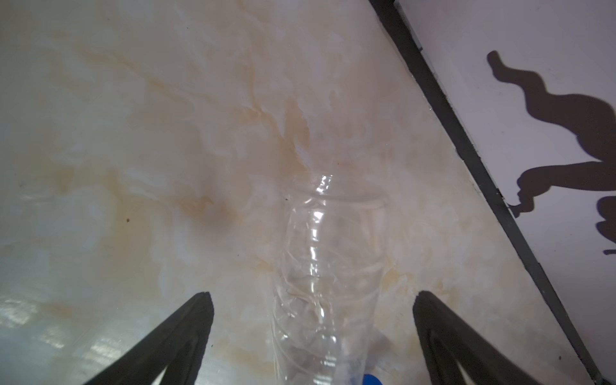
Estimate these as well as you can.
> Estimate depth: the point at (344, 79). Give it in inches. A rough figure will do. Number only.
6
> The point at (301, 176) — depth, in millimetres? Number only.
140
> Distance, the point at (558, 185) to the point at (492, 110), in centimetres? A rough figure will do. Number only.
10
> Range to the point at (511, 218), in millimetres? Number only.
263
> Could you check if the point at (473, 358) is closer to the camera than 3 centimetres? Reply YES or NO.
NO
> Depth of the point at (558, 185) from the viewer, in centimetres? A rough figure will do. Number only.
21
